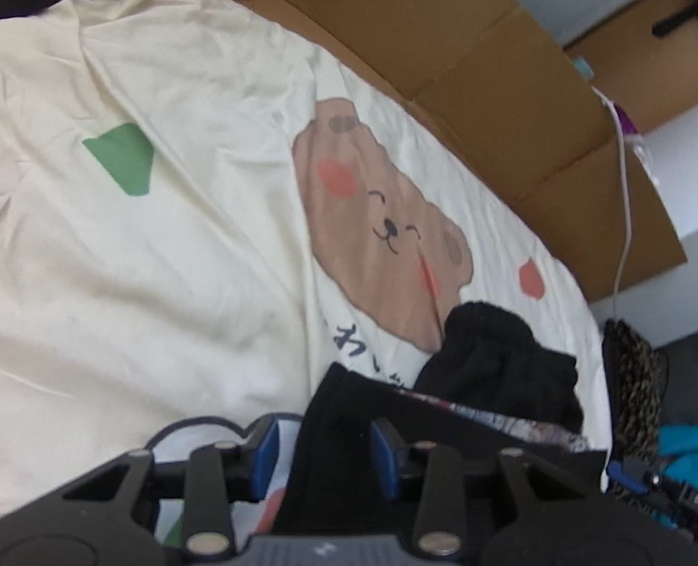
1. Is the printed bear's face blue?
No, the bear's face is brown.
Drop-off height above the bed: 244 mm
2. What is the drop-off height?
The drop-off height is 244 mm.
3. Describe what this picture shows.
A robot gripper is above a cream sheet with a smiling bear print, with black fabric items lying on it and cardboard behind.
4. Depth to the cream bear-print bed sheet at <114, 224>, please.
0.169 meters
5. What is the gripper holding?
The gripper doesn't appear to be holding anything.
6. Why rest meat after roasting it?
Resting lets the juices settle so the meat stays moist when cut.
